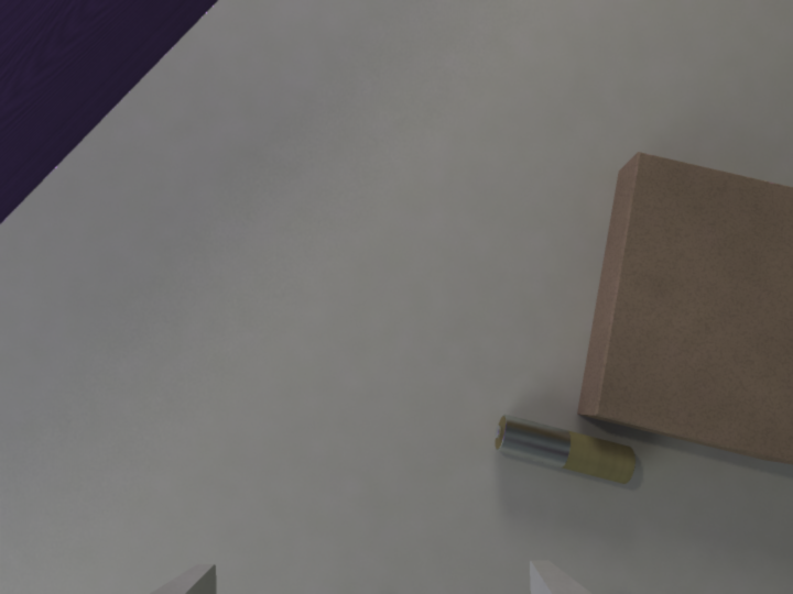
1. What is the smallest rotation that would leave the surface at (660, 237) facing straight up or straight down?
0 degrees
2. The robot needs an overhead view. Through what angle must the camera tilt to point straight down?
11 degrees
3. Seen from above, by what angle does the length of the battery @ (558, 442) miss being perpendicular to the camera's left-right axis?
81 degrees
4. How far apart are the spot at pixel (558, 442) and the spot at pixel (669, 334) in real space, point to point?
0.06 meters
